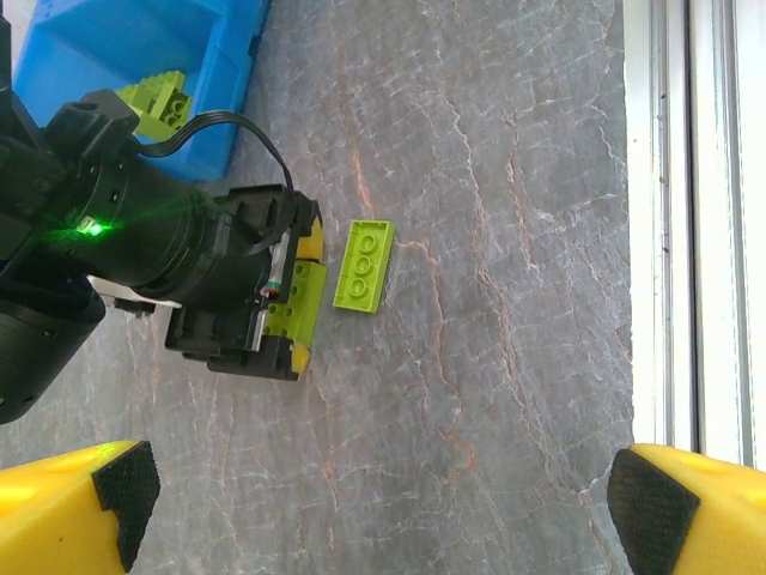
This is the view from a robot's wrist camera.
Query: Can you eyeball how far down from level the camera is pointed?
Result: 58°.
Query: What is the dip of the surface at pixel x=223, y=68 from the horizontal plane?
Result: 81°.
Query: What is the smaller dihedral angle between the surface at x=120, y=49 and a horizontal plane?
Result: 90°.
